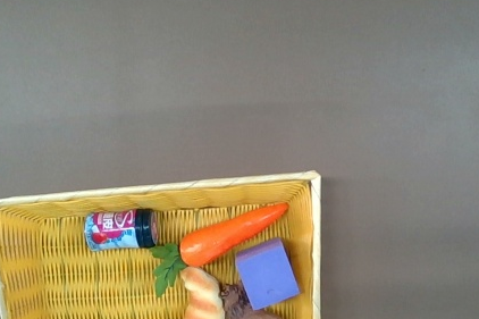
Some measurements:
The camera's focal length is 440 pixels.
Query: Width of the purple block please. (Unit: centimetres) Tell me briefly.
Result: For the purple block, the width is 5.6 cm.
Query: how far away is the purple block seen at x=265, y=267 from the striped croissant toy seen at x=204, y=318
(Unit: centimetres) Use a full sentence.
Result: The estimated distance from the purple block seen at x=265, y=267 to the striped croissant toy seen at x=204, y=318 is 10.7 cm.
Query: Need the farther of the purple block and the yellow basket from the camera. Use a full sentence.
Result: Of the purple block and the yellow basket, the one with the larger depth is the yellow basket.
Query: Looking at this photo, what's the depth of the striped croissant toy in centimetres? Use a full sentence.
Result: The striped croissant toy has a depth from the camera of 54.6 cm.
